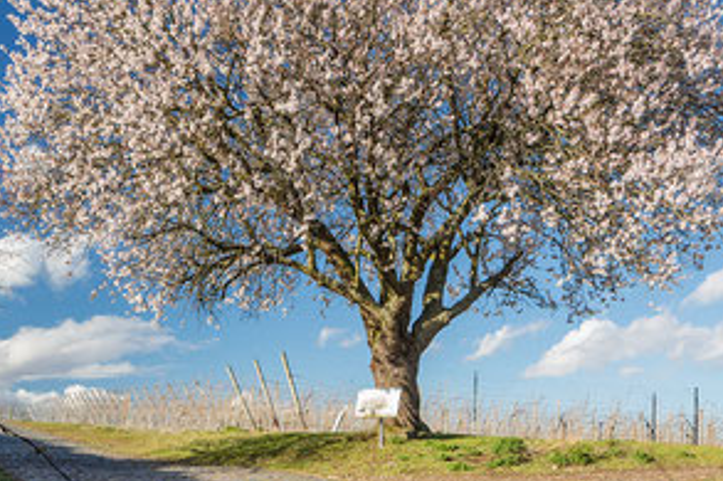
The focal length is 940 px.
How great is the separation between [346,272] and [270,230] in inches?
66.6

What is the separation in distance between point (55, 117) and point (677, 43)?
38.7ft

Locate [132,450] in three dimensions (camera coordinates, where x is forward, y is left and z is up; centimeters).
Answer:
(2192, 545, -498)

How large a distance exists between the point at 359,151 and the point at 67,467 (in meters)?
7.56

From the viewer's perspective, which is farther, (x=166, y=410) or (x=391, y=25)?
(x=166, y=410)

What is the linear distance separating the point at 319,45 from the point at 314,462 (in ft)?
25.1

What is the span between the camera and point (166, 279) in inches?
712

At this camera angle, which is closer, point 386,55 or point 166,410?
point 386,55

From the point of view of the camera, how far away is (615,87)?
1713 cm

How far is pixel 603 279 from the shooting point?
1781 centimetres

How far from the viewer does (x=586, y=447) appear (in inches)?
639

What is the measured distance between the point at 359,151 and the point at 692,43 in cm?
656

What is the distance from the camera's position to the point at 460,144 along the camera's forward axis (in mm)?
17735

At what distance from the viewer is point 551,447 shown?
17.1 m

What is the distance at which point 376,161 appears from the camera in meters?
17.1

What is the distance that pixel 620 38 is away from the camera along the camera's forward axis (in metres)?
17.0

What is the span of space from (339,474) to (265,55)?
7.32 metres

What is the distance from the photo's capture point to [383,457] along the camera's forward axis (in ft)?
54.3

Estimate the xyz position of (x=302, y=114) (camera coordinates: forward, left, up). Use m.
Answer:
(17.08, 1.10, 2.31)

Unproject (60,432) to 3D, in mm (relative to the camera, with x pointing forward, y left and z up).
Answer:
(30384, 9996, -6407)
